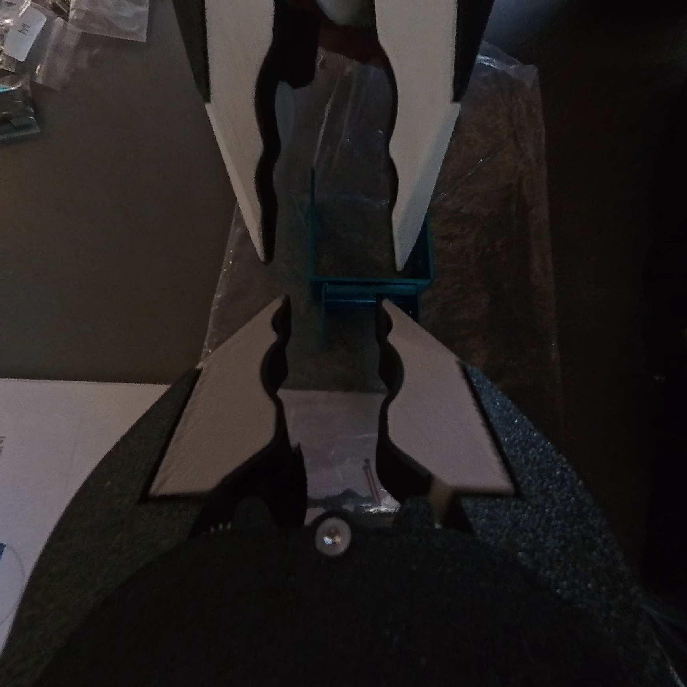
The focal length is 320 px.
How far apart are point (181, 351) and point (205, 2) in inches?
5.11

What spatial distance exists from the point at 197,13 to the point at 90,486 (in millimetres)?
143

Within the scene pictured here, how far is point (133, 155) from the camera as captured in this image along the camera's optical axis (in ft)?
0.547

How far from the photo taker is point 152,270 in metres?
0.156

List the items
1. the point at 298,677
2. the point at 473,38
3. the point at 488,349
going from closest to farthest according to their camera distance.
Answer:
the point at 298,677 → the point at 473,38 → the point at 488,349

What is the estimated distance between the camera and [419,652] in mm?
42

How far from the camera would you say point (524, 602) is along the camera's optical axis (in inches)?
1.84

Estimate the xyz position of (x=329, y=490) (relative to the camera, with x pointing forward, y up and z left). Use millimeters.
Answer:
(144, -64, 6)

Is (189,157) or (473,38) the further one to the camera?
(189,157)

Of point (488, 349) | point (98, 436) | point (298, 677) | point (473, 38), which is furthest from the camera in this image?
point (488, 349)

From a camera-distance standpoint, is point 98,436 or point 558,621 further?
point 98,436

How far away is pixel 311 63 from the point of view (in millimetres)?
133

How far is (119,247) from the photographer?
15.6cm

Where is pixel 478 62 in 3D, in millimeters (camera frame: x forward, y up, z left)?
(203, 186, -89)

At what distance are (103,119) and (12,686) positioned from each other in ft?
0.754

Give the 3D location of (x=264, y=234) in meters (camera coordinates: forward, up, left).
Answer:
(0.139, 0.049, 0.035)

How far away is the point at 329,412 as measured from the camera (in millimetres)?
150

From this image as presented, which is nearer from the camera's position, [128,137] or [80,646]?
[80,646]

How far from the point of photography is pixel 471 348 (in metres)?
0.164

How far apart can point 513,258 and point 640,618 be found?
16.3 centimetres

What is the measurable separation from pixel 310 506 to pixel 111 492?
0.095 metres

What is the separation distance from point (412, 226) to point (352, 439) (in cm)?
9.7

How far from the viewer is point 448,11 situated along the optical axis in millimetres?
91
